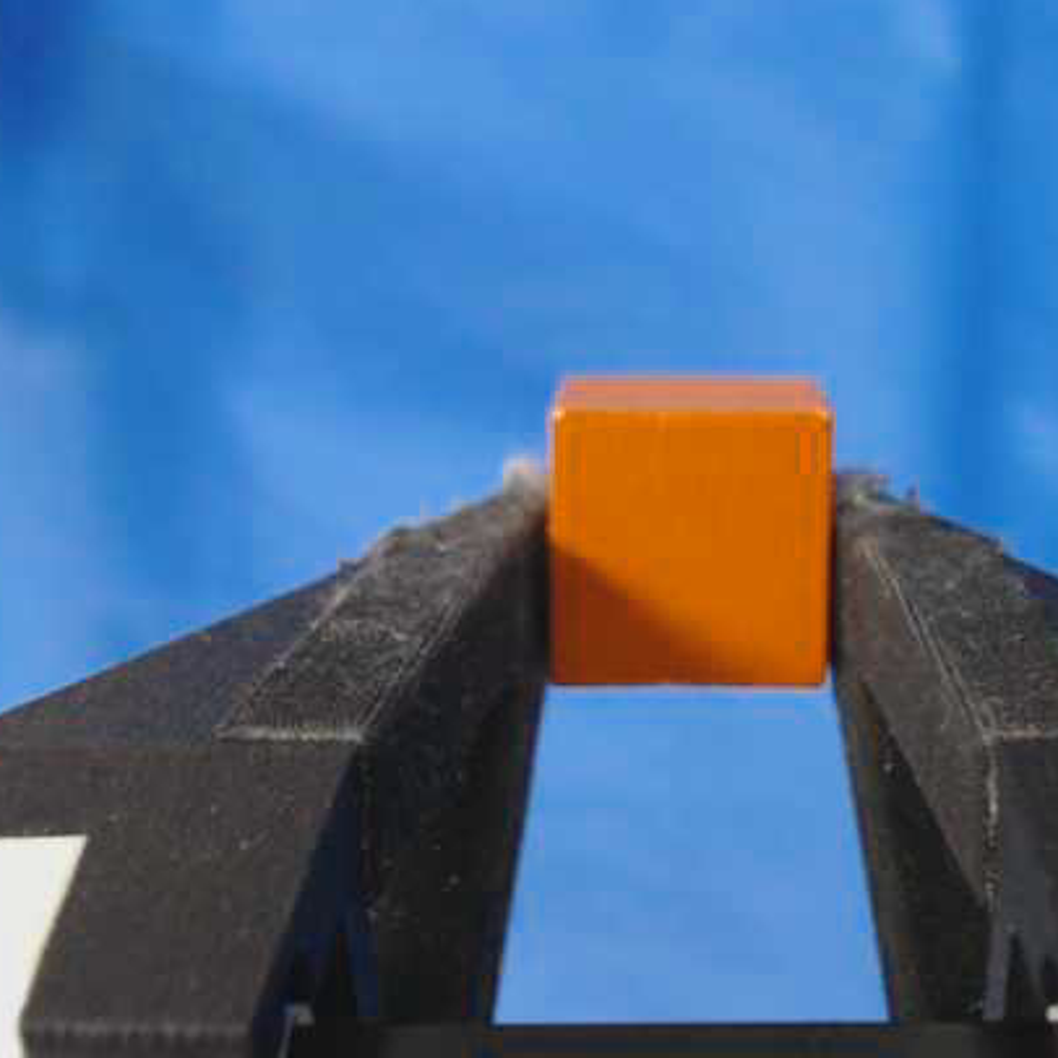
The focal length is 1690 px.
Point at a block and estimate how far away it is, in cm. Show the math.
Location: (689, 530)
Edges: (690, 376), (690, 684)
Span in pixels = 684 - 376 = 308 px
Physical span ~ 2.8 cm
Distance from the camera = focal length * physical span / span in pixels = 1690 * 2.8 / 308 = 15.4 cm
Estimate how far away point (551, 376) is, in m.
0.389
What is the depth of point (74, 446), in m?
0.398
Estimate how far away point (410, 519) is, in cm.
39.2
